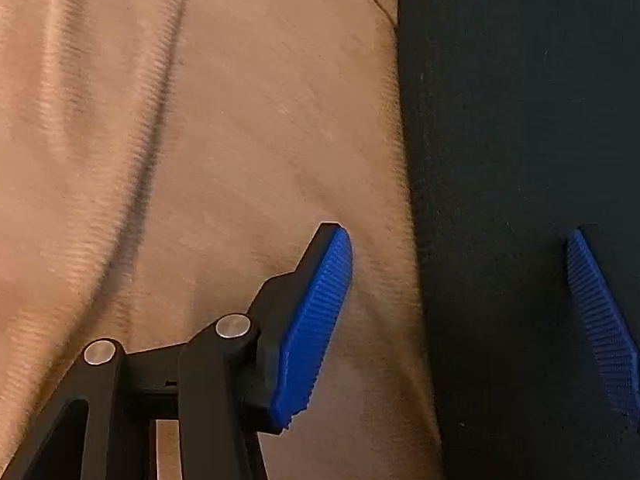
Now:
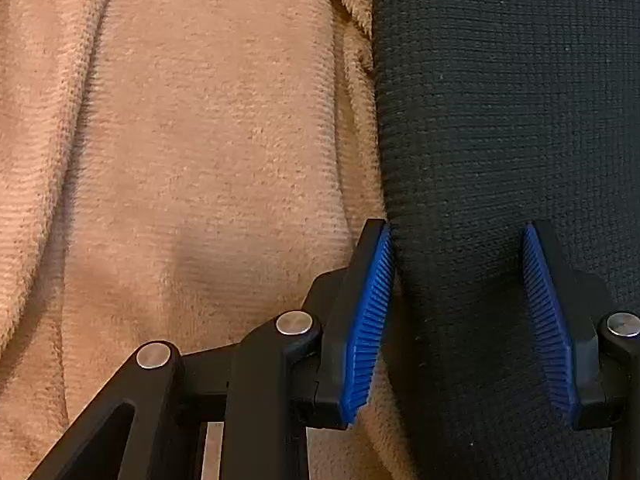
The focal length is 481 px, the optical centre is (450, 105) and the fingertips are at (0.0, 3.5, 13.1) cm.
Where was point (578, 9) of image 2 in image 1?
[603, 29]
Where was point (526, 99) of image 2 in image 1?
[559, 109]
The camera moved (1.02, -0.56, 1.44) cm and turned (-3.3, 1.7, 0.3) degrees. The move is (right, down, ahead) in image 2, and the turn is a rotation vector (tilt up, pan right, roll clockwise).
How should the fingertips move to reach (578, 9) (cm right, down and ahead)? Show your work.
Same point in image 1: (603, 29)
Lens distortion: too large to triangulate
Estimated depth ≈ 15.1 cm
Right of the camera ≈ 4.2 cm
Down from the camera ≈ -3.1 cm
From the fingertips = (right, down, depth) − fingertips = (4.2, -3.1, 15.1) − (0.0, 3.5, 13.1) = (4.2, -6.6, 2.0) cm
Between the fingers? no
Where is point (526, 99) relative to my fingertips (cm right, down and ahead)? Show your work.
Same point in image 1: (559, 109)
Lens distortion: too large to triangulate
Estimated depth ≈ 13.4 cm
Right of the camera = (x − centre x) × depth / focal length = (526 − 450) × 13.4 / 481 = 2.1 cm
Down from the camera = (y − centre y) × depth / focal length = (99 − 105) × 13.4 / 481 = -0.2 cm
From the fingertips = (right, down, depth) − fingertips = (2.1, -0.2, 13.4) − (0.0, 3.5, 13.1) = (2.1, -3.7, 0.3) cm
Between the fingers? no
